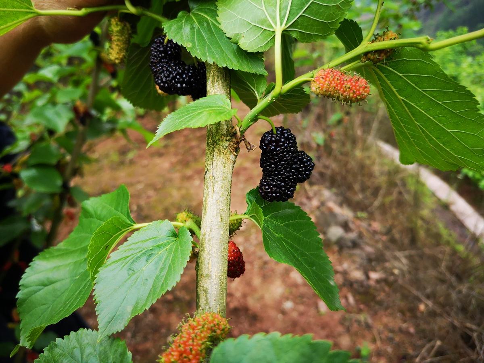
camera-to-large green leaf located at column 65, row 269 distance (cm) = 18.1
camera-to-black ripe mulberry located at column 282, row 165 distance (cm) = 16.7
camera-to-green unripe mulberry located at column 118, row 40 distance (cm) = 20.5
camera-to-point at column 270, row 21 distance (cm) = 16.4
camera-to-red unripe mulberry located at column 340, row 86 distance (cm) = 15.4
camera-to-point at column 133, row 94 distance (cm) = 23.2
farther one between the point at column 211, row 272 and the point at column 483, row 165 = point at column 483, row 165
